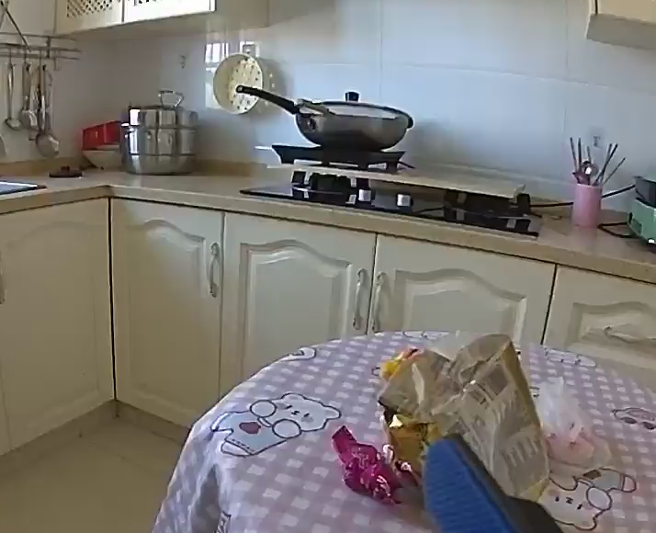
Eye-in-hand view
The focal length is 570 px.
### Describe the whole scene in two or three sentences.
A round-edged table with a purple and white checked cloth printed with cartoon bears stands in the foreground, holding crumpled packaging and a bright pink wrapper. Behind it, a beige counter over cream cabinets holds a black stove, a lidded pan and a stacked metal pot. Utensils hang from a rack on the left, and the wall is covered in pale tiles.

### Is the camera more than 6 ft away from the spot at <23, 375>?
nope

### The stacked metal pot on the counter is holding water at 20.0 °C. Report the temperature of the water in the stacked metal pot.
The water in the stacked metal pot is at 20.0 °C.

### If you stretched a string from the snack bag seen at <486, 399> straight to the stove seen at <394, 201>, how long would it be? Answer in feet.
3.3

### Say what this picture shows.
A kitchen with cream cabinets and a stove along the wall, seen from over a table with crumpled wrappers on its checked tablecloth.

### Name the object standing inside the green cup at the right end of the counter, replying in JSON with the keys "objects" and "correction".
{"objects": "utensils or thin sticks", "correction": "the cup is pink, not green"}

